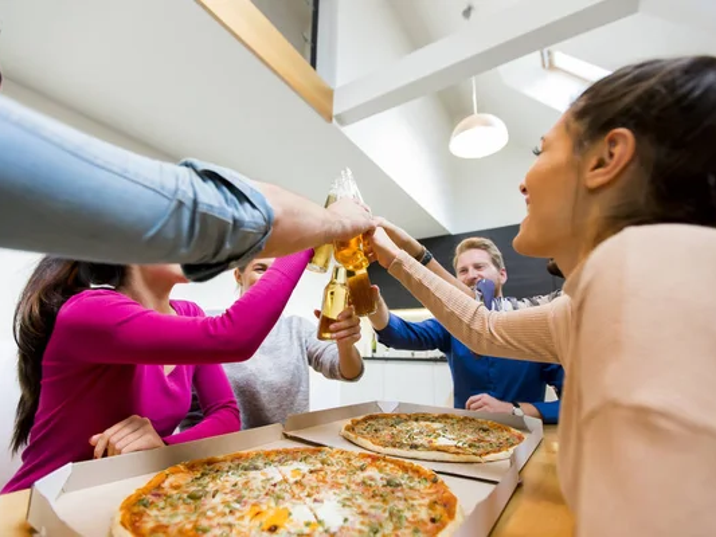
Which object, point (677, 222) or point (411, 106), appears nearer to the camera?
point (677, 222)

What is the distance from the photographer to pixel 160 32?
1.30m

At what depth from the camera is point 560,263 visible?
1.94 ft

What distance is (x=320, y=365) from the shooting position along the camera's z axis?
1.55 metres

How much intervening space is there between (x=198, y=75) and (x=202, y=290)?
1145 mm

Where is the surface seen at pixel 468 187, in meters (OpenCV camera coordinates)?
(1.23, -0.91, 4.34)

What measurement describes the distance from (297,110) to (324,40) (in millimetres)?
765

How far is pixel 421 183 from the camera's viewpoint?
3.28 metres

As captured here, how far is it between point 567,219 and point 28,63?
71.6 inches

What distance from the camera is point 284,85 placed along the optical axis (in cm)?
162

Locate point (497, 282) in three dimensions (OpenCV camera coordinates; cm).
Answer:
(69, 7, 191)

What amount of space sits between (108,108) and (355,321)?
1460 millimetres

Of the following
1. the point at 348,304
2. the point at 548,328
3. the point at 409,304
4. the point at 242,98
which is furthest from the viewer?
the point at 409,304

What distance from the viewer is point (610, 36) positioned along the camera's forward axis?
248 centimetres

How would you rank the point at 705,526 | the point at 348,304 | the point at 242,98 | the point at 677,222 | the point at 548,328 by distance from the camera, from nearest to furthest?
the point at 705,526
the point at 677,222
the point at 548,328
the point at 348,304
the point at 242,98

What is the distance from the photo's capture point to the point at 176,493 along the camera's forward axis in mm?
616

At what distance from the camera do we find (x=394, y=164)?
2709mm

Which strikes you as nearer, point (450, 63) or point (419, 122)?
point (450, 63)

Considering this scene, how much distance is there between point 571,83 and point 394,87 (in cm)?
216

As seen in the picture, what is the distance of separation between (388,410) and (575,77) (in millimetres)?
3295

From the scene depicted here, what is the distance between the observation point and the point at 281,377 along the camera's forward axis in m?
1.46

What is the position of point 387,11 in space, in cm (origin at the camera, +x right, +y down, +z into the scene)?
(23, -206, 310)

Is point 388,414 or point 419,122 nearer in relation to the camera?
point 388,414
